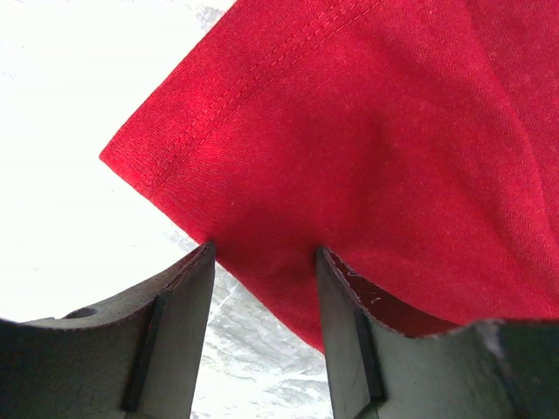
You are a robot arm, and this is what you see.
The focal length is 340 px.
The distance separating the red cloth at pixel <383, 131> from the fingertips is 6.9 cm.
